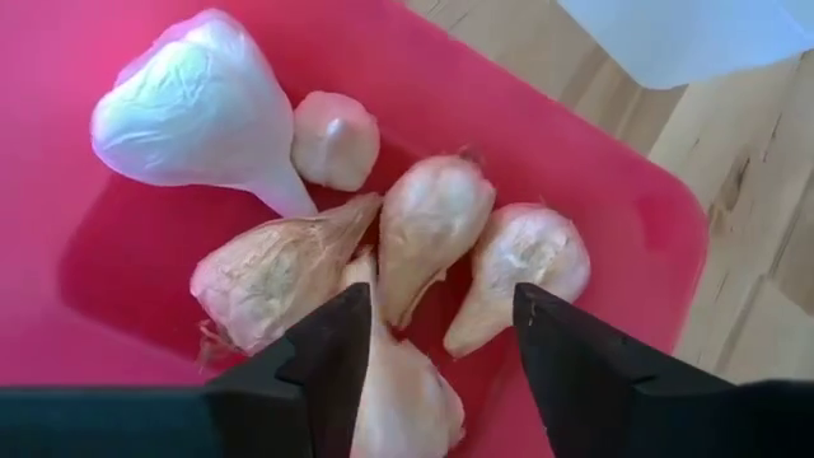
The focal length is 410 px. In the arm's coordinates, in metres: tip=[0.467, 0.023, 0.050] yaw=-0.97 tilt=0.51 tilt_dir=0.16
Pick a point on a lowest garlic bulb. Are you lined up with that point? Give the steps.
Lowest garlic bulb: pixel (383, 383)
Spot straight below the gripper: (413, 298)
Offset right in the picture ≈ -0.014 m
Offset up in the picture ≈ -0.024 m
Picture right, in the arm's axes = (cos(yaw), sin(yaw)) = (cos(-0.97), sin(-0.97)) = (0.565, -0.825)
Picture up, in the arm's axes = (-sin(yaw), cos(yaw)) = (0.825, 0.565)
Move = offset right × picture right + offset up × picture up = -0.014 × (0.565, -0.825) + (-0.024) × (0.825, 0.565) = (-0.028, -0.002) m
Goal = tip + move = (0.467, 0.023) + (-0.028, -0.002) = (0.439, 0.021) m
Distance to move = √((-0.028)² + (-0.002)²) = 0.028 m
Lined up (within 0.02 m)? 0.028 ≥ 0.02, so no
